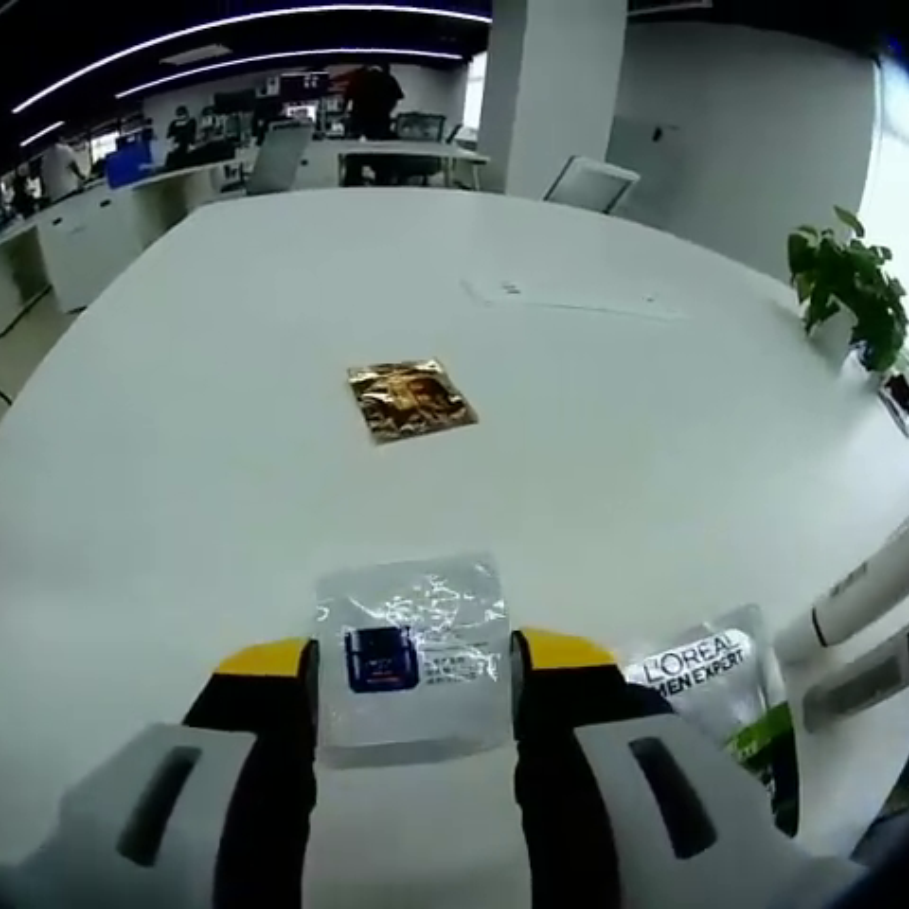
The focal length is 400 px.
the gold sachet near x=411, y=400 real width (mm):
64
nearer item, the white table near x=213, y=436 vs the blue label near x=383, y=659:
blue label
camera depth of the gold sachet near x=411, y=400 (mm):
244
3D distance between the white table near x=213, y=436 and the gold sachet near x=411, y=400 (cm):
12
